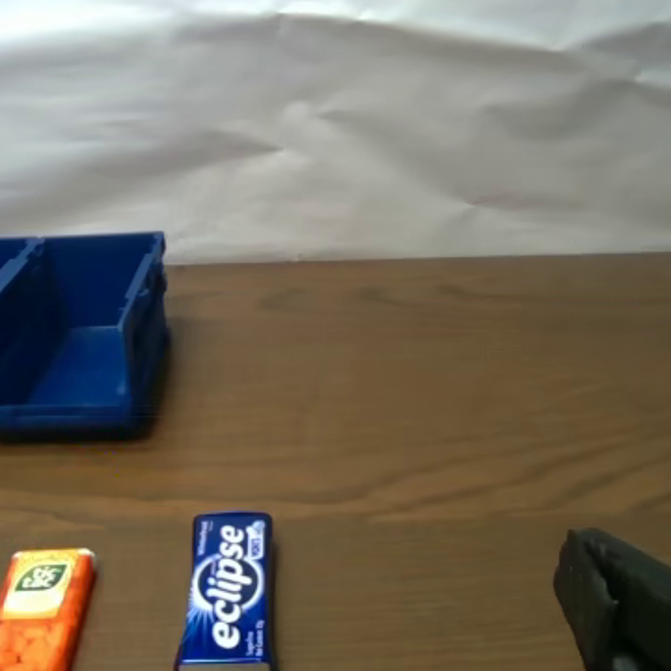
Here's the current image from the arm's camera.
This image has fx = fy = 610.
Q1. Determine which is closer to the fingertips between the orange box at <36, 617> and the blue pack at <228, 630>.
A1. blue pack

